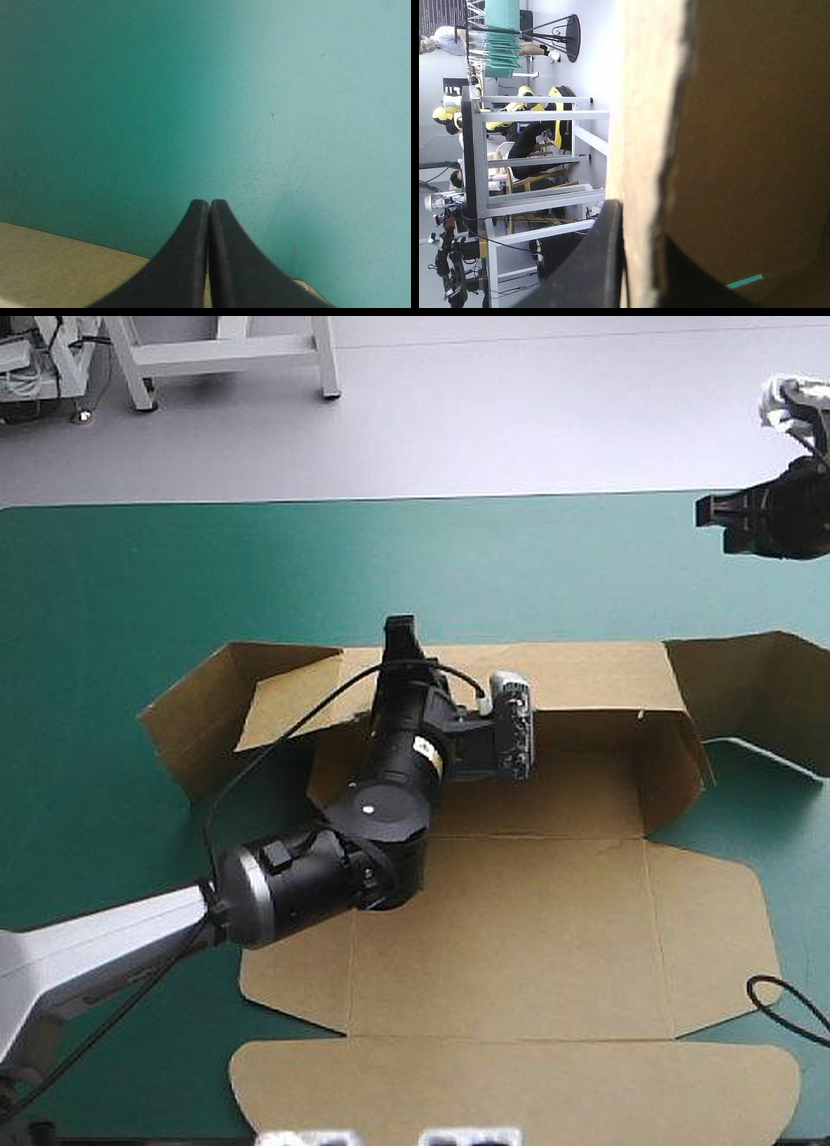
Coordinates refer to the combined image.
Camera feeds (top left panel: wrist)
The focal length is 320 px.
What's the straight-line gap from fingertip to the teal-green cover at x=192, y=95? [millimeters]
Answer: 287
